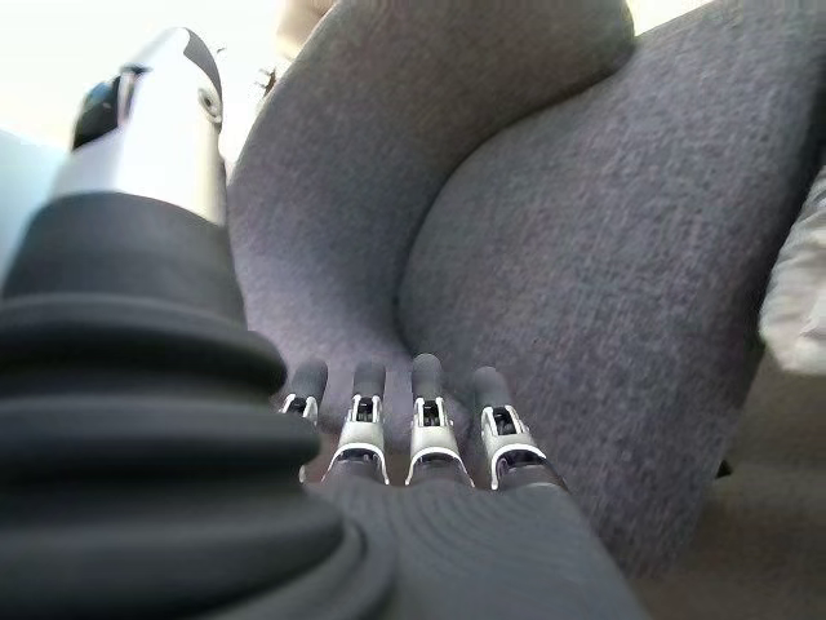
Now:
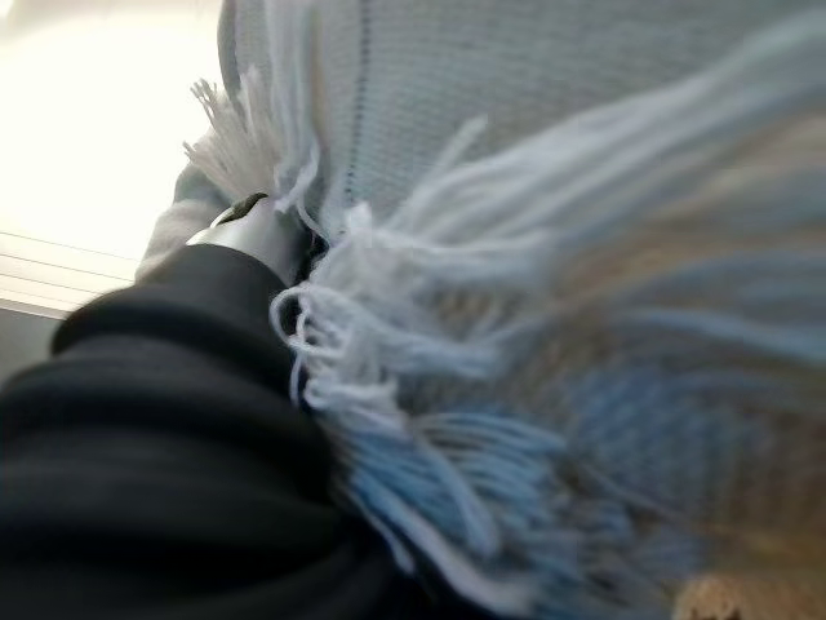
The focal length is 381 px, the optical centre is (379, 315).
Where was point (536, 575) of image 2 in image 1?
out of view
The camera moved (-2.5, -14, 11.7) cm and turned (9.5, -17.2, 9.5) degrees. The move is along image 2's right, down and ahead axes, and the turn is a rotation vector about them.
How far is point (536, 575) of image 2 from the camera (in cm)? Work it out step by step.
In image 1: out of view, so can't triangulate
Depth by eye ≈ 5.5 cm
